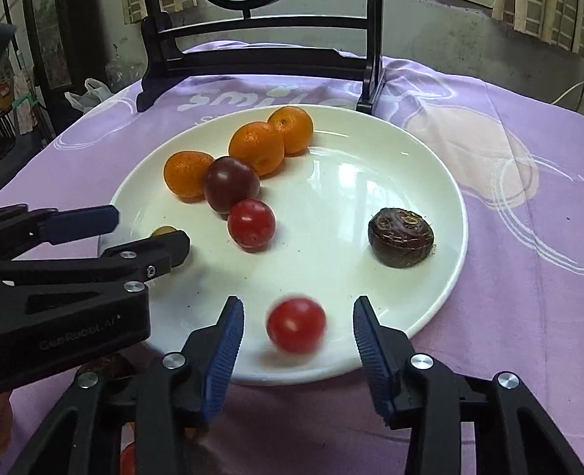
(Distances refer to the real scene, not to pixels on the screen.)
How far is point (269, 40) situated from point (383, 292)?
40.87 inches

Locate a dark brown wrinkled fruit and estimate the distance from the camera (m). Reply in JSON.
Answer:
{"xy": [402, 237], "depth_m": 0.167}

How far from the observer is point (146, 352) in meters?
0.161

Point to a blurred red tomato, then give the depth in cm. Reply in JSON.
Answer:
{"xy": [296, 324], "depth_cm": 13.7}

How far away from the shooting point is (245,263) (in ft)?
0.635

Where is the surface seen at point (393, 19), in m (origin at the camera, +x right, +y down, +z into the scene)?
(0.308, -0.668, 0.716)

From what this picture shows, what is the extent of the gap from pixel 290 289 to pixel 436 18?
94.0 cm

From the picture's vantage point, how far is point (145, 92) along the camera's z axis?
15.72 inches

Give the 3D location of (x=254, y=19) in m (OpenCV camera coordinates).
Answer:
(-0.051, -0.281, 0.316)

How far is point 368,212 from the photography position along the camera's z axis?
21.3 cm

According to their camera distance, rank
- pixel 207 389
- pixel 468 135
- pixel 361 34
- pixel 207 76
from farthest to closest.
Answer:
pixel 361 34
pixel 207 76
pixel 468 135
pixel 207 389

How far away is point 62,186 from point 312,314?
331 mm

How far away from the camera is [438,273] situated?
0.508 feet

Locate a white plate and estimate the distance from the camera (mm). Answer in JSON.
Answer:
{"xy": [396, 169], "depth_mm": 232}

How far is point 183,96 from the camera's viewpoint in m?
0.405

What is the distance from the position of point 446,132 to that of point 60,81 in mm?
1747

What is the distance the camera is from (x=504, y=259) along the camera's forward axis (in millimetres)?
179

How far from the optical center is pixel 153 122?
348mm

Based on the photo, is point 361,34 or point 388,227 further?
point 361,34

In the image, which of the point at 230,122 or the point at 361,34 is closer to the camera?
the point at 230,122
